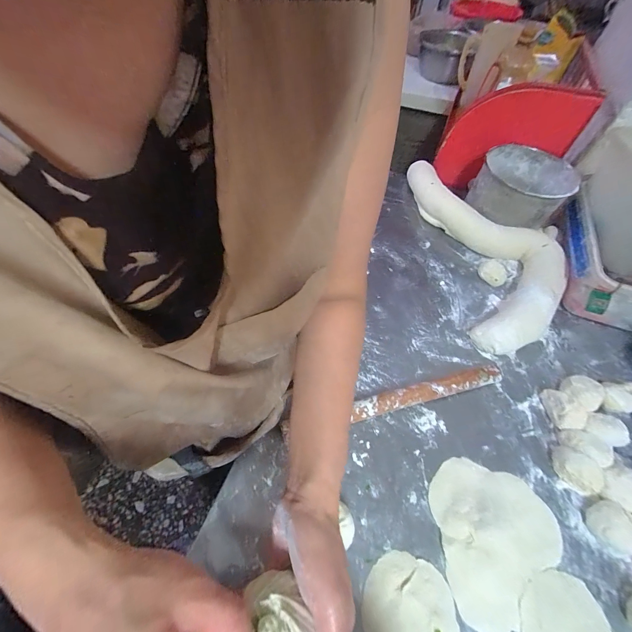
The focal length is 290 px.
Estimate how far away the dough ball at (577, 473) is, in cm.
46.2
